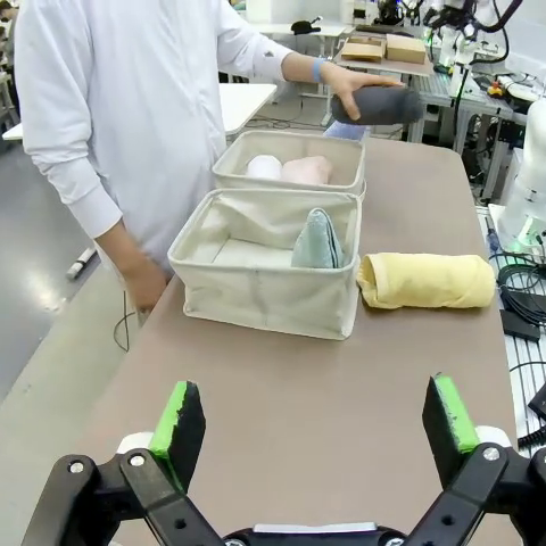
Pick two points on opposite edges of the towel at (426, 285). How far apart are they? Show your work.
Actual size ≈ 9.0 cm
Edge pixels: (426, 254), (426, 307)
Size in pixels = 307 − 254 = 53 px
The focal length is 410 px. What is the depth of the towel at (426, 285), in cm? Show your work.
Depth = focal length × actual size ÷ size in pixels = 410 × 9.0 ÷ 53 = 69.6 cm
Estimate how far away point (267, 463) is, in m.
0.483
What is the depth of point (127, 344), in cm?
170.8
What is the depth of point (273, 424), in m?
0.524
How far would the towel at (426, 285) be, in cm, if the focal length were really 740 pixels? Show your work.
Depth = focal length × actual size ÷ size in pixels = 740 × 9.0 ÷ 53 = 125.7 cm
